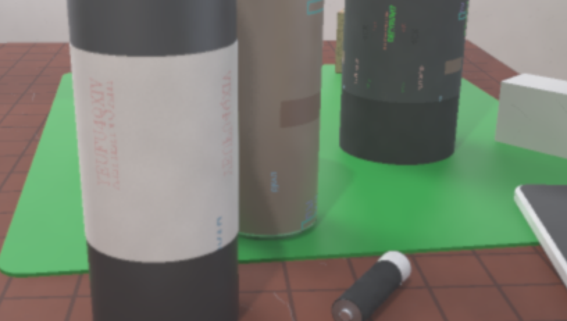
Depth reading at the battery at (x=370, y=291)? Use cm.

That's 32.6 cm.

Which is closer to the camera if you compare the block at (x=562, y=118) and the can at (x=278, y=91)?

The can, it seems.

Compute the depth of point (x=153, y=213) in camera coordinates. Use cm.

Around 28.2 cm.

distance camera point (x=110, y=127)
Use cm.

Around 27.4 cm.

Guess how far point (x=139, y=38) is from the lens. Use cm.

About 26.1 cm.

Is point (x=209, y=0) nearer the camera than point (x=416, y=136), or is it the reverse?

Should be point (x=209, y=0).

Which object, point (x=399, y=122) or point (x=235, y=189), has more distance to the camera?

That would be point (x=399, y=122).

